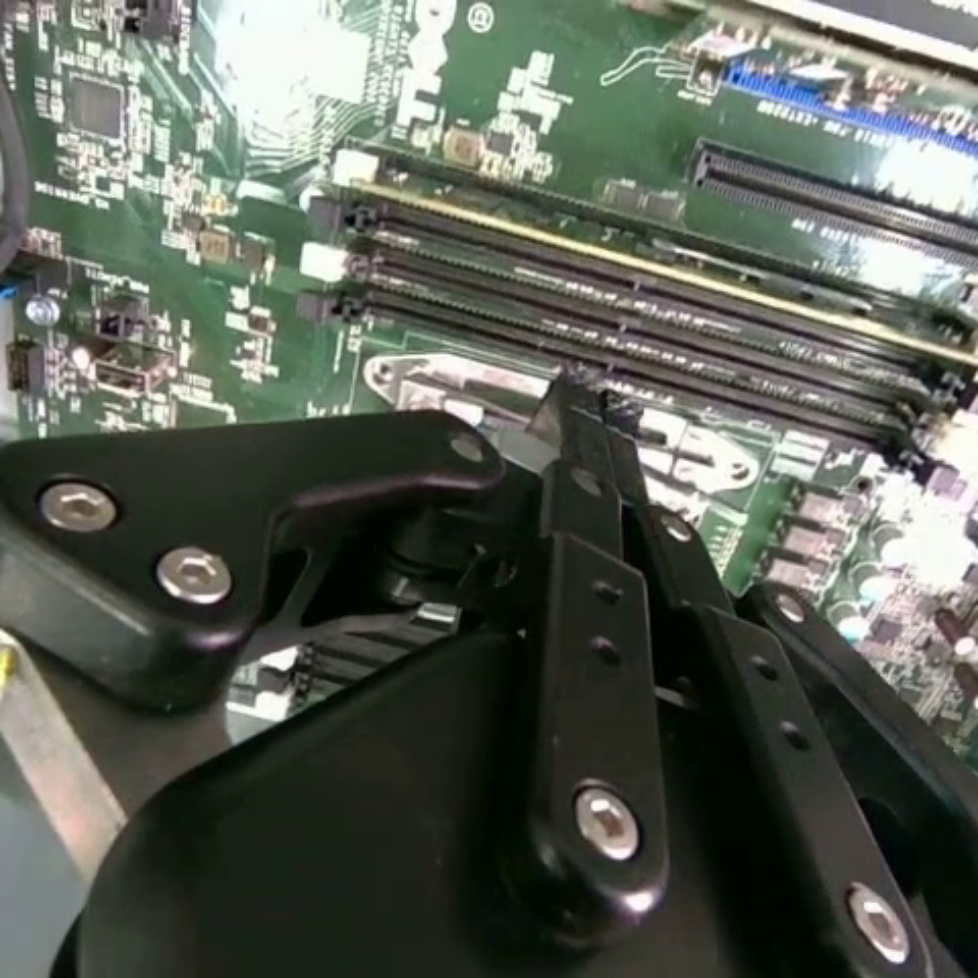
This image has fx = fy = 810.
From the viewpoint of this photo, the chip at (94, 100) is 179mm away.
